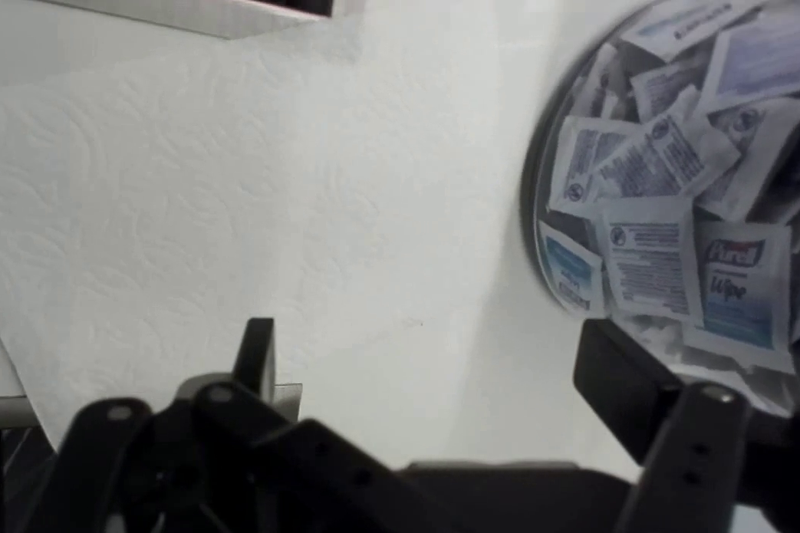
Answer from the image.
How wide is the white sachet located at (647,223) from the gripper's point of view?
[A] 0.046 meters
[B] 0.023 meters
[C] 0.092 meters
A
What's the depth to the white sachet located at (647,223)?
[A] 0.089 meters
[B] 0.156 meters
[C] 0.051 meters
[D] 0.272 meters
D
